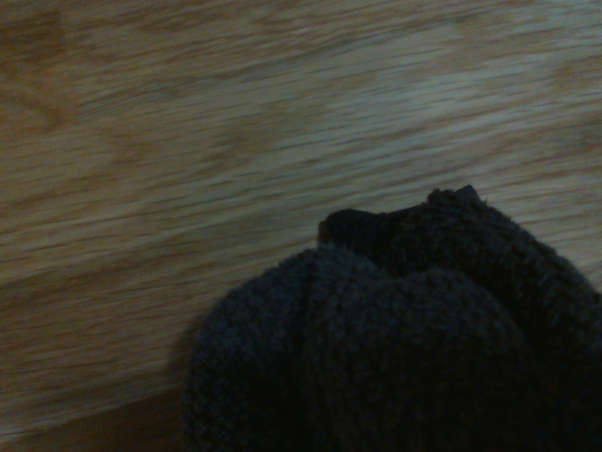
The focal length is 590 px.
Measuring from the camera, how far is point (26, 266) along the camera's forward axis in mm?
206

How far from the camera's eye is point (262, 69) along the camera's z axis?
223 mm

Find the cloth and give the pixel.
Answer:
(406,362)

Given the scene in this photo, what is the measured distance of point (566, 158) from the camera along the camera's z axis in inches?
8.49

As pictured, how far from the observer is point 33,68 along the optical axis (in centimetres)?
22.1

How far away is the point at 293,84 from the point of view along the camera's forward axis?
0.222m

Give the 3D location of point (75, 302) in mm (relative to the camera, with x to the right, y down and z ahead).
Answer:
(-77, 26, 204)

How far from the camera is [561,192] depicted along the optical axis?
0.213 metres

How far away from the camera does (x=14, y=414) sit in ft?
0.643

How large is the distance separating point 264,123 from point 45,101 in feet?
0.263

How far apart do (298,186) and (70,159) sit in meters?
0.082

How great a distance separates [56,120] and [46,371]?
0.290 feet

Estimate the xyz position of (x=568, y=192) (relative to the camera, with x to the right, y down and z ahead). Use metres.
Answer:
(0.095, -0.012, 0.213)

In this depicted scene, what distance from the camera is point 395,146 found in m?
0.216

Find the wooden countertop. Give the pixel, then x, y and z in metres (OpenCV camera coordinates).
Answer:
(229,134), at (-0.026, -0.034, 0.217)

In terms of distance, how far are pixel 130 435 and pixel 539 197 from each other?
0.526 ft
